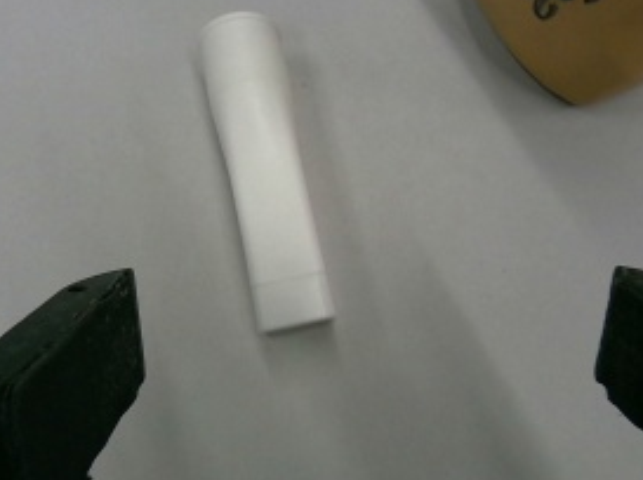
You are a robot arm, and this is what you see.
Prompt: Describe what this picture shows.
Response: A white tube-shaped object lies on a pale grey surface between two dark gripper fingers, with part of a brown object with dark markings in the top right corner.

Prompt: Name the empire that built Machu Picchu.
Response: The Inca Empire

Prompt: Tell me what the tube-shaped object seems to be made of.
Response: It seems to be made of smooth plastic.

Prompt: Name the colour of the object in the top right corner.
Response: Brown or tan

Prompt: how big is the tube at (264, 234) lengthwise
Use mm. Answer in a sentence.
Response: I make the tube at (264, 234) about 95 mm.

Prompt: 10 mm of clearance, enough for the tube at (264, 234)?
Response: No.

